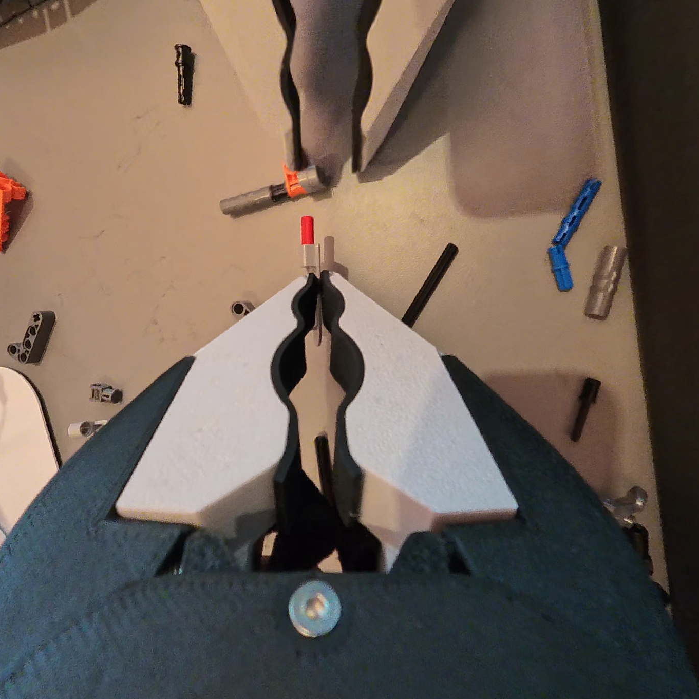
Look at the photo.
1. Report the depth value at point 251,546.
7.6 centimetres
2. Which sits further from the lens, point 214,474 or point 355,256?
point 355,256
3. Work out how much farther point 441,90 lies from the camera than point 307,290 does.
3.6 centimetres
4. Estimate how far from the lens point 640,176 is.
13.8 centimetres
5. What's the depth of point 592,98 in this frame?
14.6 centimetres
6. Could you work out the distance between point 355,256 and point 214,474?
12.1 centimetres
